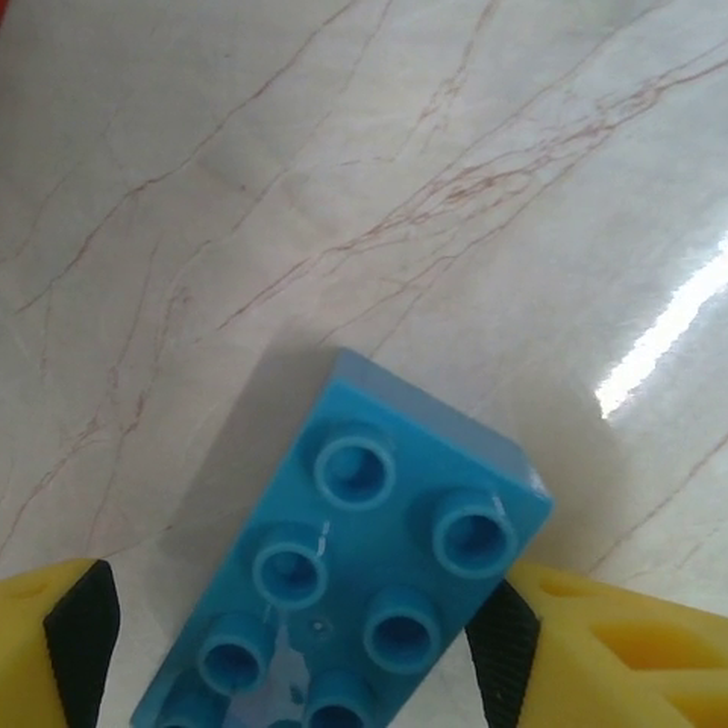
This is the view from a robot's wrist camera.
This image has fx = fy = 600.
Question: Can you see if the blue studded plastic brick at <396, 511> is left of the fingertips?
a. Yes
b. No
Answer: b. No

